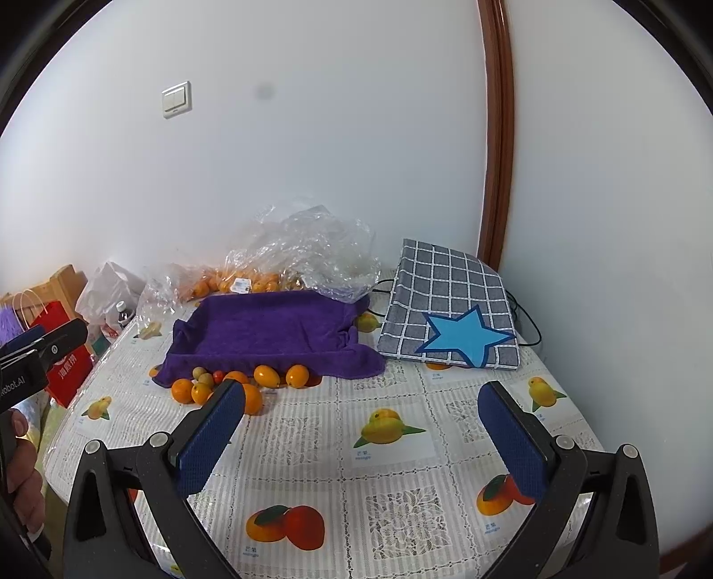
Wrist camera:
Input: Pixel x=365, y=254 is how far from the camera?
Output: ~55.0 centimetres
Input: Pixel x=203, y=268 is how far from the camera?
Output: ~66.9 centimetres
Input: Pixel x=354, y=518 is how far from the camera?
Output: ~21.9 centimetres
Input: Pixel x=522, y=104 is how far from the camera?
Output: ~43.1 centimetres
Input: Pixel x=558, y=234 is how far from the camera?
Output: ~43.5 centimetres
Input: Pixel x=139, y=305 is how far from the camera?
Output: ~49.6 centimetres
